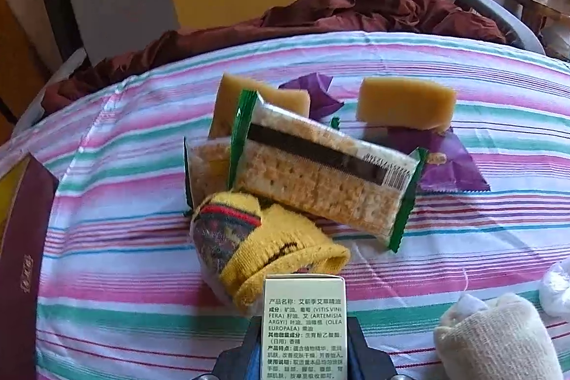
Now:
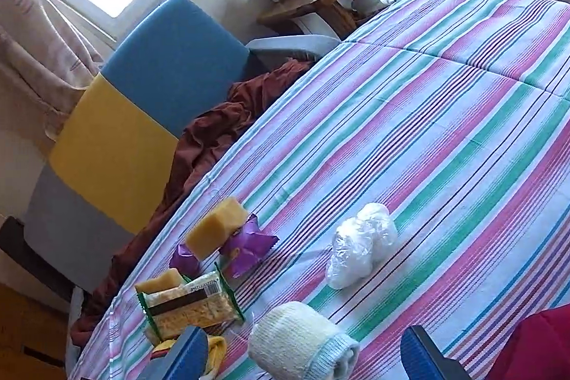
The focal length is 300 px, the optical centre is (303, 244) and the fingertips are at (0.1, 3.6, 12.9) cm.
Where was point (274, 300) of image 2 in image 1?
[451, 257]
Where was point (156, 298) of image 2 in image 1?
[286, 120]
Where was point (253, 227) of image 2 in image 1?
[460, 145]
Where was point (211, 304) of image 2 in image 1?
[375, 199]
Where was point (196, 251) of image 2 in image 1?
[365, 105]
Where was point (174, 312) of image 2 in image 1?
[301, 164]
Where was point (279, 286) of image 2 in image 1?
[462, 243]
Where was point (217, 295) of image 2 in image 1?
[395, 195]
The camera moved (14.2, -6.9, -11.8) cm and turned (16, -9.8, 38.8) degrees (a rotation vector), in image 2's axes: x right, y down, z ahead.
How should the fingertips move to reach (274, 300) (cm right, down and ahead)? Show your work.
Same point in image 1: (451, 257)
Lens distortion: significant, but it mostly cancels in the depth
With the camera's turn undone = (451, 257) rotated by (-16, 9.8, -38.8) degrees = (519, 216)
Parallax in x = 519 − 274 = 245 px
Pixels from centre = 519 − 303 = 216 px
Depth = (focal length × move right − pixels from centre × move ahead) ÷ parallax = (300 × 14.2 − 216 × (-11.8)) ÷ 245 = (4260 − (-2548.8)) ÷ 245 = 6808.8 ÷ 245 = 27.8 cm
Right of the camera = (x − centre x) × depth ÷ focal length = (274 − 303) × 27.8 ÷ 300 = -2.7 cm
Down from the camera = (y − centre y) × depth ÷ focal length = (300 − 244) × 27.8 ÷ 300 = 5.2 cm
From the fingertips = (right, down, depth) − fingertips = (-2.7, 5.2, 27.8) − (0.1, 3.6, 12.9) = (-2.8, 1.6, 14.9) cm
Between the fingers? no
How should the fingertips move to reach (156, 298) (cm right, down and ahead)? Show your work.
Same point in image 1: (286, 120)
Lens distortion: too large to triangulate
Depth ≈ 28.1 cm
Right of the camera ≈ -15.2 cm
Down from the camera ≈ 5.6 cm
From the fingertips = (right, down, depth) − fingertips = (-15.2, 5.6, 28.1) − (0.1, 3.6, 12.9) = (-15.3, 2.0, 15.2) cm
Between the fingers? no
